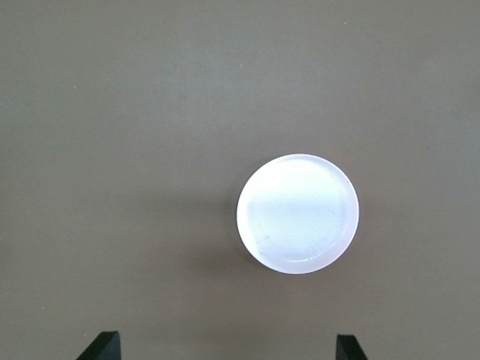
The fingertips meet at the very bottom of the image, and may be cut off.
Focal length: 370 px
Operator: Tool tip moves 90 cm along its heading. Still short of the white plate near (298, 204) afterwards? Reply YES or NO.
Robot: NO
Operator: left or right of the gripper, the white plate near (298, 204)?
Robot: The white plate near (298, 204)? right.
